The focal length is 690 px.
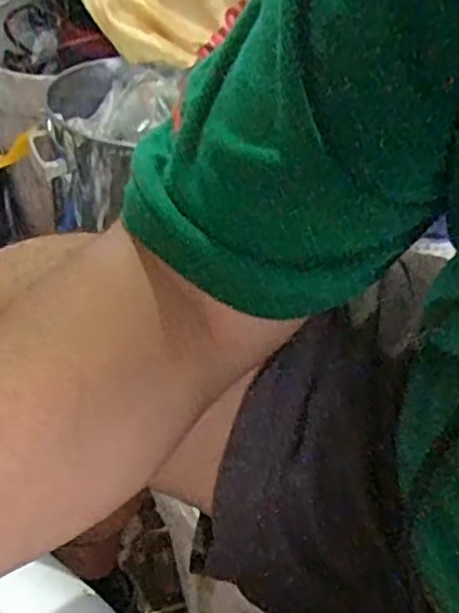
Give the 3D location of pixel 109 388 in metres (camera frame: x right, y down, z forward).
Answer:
(-0.048, 0.033, 0.270)

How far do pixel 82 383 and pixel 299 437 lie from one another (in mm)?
150

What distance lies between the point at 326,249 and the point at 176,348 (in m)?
0.07

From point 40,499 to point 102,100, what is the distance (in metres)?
0.77

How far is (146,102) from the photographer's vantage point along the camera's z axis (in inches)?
35.13

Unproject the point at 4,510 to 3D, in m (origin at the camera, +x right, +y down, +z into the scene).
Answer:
(-0.082, 0.074, 0.236)

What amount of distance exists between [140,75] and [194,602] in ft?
2.20

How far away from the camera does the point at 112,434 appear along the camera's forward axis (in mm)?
273

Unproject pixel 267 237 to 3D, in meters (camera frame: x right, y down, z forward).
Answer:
(0.013, -0.025, 0.284)

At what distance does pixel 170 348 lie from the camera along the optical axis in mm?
290

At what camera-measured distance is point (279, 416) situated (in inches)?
14.83

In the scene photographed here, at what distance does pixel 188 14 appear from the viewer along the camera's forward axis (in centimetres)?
97.4

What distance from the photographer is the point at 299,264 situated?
0.29 meters

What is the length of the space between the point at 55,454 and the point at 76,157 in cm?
62.1

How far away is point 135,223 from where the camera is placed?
0.993ft

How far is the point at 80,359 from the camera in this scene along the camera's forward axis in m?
0.26

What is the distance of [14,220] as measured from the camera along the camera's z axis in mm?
1228
